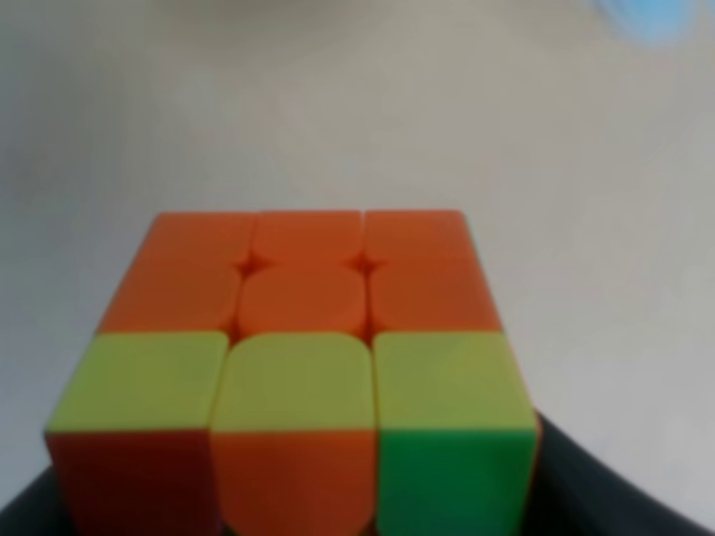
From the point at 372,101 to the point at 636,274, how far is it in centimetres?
14.6

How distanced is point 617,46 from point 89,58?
0.699 ft

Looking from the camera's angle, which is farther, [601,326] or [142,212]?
[601,326]

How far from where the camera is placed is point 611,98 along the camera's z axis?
29.6 centimetres

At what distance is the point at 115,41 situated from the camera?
0.264m

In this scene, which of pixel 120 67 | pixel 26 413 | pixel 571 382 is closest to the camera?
pixel 120 67

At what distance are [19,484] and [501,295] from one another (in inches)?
9.07

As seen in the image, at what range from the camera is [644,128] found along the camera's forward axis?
0.302 metres

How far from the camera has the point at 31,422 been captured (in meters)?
0.300

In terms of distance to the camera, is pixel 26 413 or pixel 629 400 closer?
pixel 26 413

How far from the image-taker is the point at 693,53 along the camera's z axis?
0.970ft

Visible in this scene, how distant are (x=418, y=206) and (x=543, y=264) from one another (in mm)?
65

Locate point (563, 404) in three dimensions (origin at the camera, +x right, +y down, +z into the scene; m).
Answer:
(0.096, 0.059, 0.333)

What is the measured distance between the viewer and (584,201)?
1.009ft

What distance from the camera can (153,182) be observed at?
28.0 centimetres

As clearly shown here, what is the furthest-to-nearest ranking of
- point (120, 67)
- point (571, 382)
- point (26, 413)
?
point (571, 382)
point (26, 413)
point (120, 67)

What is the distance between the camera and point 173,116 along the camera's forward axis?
274mm

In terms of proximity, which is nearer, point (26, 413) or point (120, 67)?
point (120, 67)

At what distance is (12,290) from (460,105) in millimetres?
200

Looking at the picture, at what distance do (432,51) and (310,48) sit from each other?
0.164 ft

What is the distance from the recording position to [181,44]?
26.8 cm

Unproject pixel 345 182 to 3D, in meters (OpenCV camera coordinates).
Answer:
(-0.008, -0.042, 0.291)

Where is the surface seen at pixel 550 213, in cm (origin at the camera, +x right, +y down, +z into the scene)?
(8.3, -3.1, 30.7)
